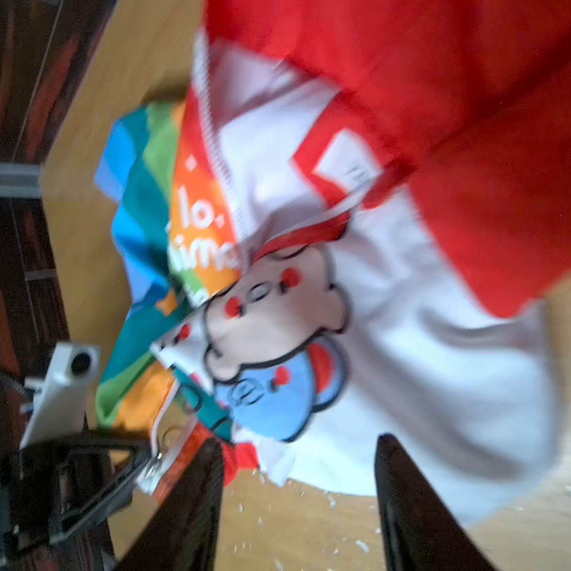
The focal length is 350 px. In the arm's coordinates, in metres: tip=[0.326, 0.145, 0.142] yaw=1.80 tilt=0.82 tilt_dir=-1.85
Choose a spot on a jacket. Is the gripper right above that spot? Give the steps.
Jacket: at (407, 326)
Where the gripper would land: (290, 455)
Offset right in the picture: about -0.010 m (measured parallel to the ground, though from here the point appears right of the landing spot)
Offset up in the picture: about 0.011 m
Picture right, in the arm's axes = (cos(yaw), sin(yaw)) = (cos(1.80), sin(1.80)) = (-0.227, 0.974)
Picture up, in the arm's axes = (-sin(yaw), cos(yaw)) = (-0.974, -0.227)
Move = offset right * picture right + offset up * picture up = -0.010 * (-0.227, 0.974) + 0.011 * (-0.974, -0.227) = (-0.008, -0.012) m
Goal = tip + move = (0.326, 0.145) + (-0.008, -0.012) = (0.318, 0.133) m
Length of the move = sqrt((-0.008)^2 + (-0.012)^2) = 0.014 m
Lined up (within 0.02 m)? 0.014 < 0.02, so yes
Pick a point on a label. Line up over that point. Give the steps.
Label: at (350, 167)
Where the gripper would land: (290, 455)
Offset right in the picture: about -0.054 m (measured parallel to the ground, though from here the point appears right of the landing spot)
Offset up in the picture: about 0.087 m
Picture right, in the arm's axes = (cos(yaw), sin(yaw)) = (cos(1.80), sin(1.80)) = (-0.227, 0.974)
Picture up, in the arm's axes = (-sin(yaw), cos(yaw)) = (-0.974, -0.227)
Move = offset right * picture right + offset up * picture up = -0.054 * (-0.227, 0.974) + 0.087 * (-0.974, -0.227) = (-0.072, -0.072) m
Goal = tip + move = (0.326, 0.145) + (-0.072, -0.072) = (0.254, 0.073) m
Length of the move = sqrt((-0.072)^2 + (-0.072)^2) = 0.102 m
Lined up to begin with (within 0.02 m)? 0.102 >= 0.02, so no
